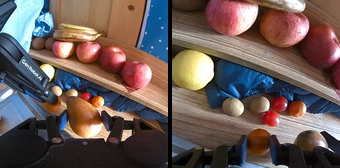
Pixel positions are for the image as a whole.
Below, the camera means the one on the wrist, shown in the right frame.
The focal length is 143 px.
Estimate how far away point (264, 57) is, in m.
0.182
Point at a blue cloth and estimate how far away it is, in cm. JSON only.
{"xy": [237, 80], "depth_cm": 18.8}
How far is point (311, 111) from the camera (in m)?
0.269
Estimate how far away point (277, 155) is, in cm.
10.2
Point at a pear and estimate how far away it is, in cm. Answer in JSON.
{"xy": [311, 140], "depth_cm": 15.0}
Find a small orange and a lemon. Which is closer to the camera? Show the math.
Small orange: at (258, 141), depth ≈ 13.9 cm
Lemon: at (191, 69), depth ≈ 16.0 cm
Depths: 13.9 < 16.0
Answer: small orange
